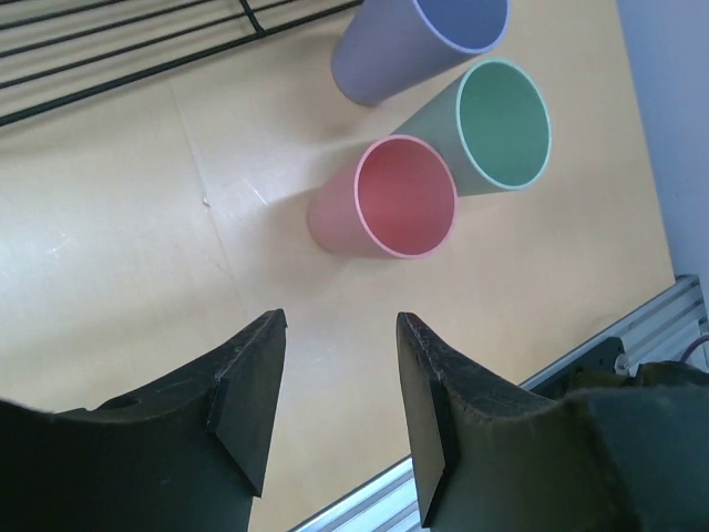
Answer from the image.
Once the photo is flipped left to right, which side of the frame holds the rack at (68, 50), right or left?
right

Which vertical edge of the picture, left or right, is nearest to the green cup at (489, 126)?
right

